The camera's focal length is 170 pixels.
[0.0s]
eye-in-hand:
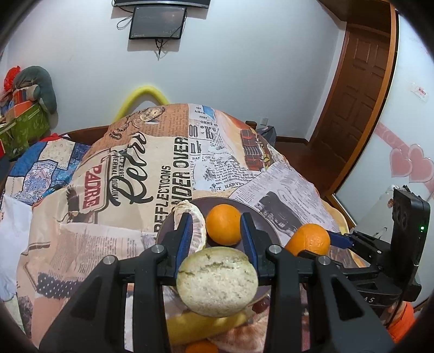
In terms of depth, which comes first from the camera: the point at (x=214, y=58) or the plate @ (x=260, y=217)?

The plate @ (x=260, y=217)

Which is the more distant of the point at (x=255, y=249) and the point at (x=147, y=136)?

The point at (x=147, y=136)

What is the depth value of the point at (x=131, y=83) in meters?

1.073 m

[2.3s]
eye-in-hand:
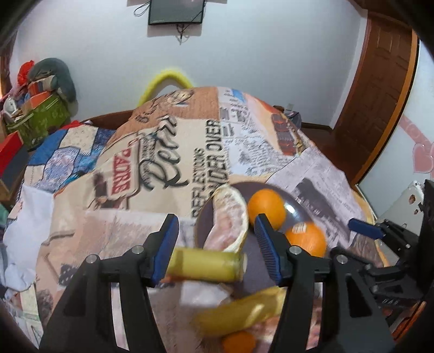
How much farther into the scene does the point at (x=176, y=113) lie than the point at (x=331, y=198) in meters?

0.158 m

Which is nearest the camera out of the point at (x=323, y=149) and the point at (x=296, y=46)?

The point at (x=296, y=46)

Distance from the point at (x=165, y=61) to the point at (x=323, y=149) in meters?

1.835 m

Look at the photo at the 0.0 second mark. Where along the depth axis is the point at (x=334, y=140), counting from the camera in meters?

1.722 m

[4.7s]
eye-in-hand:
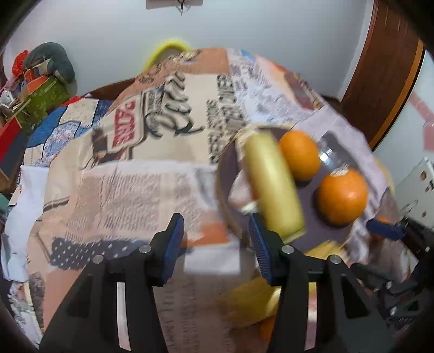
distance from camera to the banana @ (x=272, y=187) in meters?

0.142 m

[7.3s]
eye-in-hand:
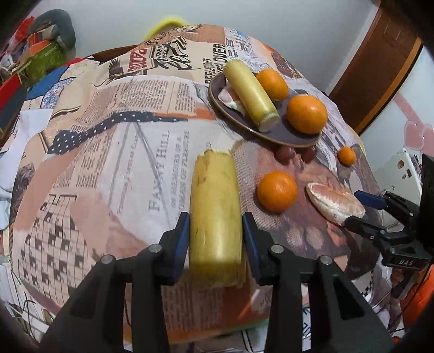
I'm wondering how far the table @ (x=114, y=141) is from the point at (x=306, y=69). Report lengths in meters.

2.213 m

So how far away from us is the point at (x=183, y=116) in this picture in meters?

0.188 m

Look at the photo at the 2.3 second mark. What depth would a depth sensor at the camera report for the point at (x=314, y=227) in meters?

0.192 m

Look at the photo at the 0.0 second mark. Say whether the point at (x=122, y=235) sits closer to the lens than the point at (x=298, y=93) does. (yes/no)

Yes

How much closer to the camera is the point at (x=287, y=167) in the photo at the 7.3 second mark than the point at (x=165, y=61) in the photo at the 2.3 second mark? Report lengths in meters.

0.865 m

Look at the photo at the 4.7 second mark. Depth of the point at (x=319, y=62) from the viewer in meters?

1.268 m

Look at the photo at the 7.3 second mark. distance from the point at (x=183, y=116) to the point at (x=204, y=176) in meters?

0.103 m

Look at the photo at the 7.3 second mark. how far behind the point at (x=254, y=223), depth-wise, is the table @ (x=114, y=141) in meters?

0.043 m

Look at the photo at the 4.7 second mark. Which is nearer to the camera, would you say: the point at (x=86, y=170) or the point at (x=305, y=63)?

The point at (x=86, y=170)

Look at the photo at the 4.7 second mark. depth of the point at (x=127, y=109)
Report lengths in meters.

0.262 m

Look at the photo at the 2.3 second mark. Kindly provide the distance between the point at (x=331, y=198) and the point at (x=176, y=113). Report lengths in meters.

0.487 m

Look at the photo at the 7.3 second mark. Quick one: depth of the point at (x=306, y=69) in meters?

1.520 m

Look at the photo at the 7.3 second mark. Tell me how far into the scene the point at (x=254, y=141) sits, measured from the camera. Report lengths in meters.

0.199 m

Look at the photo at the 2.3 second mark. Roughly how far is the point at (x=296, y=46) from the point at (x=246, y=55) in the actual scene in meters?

0.549 m

